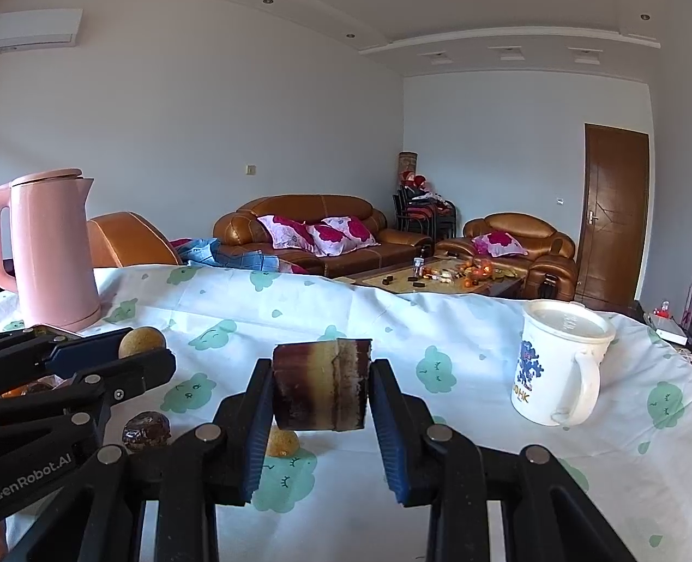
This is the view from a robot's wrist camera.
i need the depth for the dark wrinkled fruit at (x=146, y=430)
18.9 centimeters

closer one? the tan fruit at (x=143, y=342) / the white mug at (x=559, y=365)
the tan fruit

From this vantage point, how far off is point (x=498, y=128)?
367.9 centimeters

